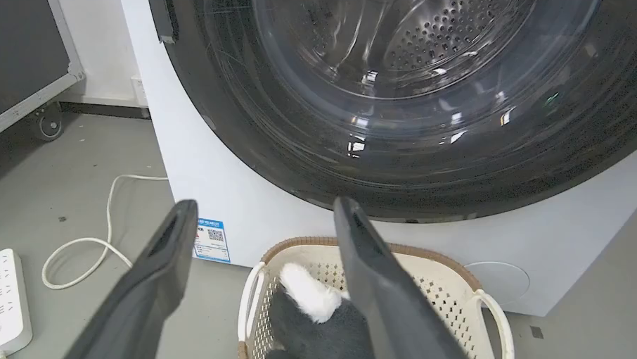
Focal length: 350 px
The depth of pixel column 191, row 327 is 0.542m.
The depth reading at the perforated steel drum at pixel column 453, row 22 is 0.371m.
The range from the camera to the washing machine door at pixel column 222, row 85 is 0.369m.
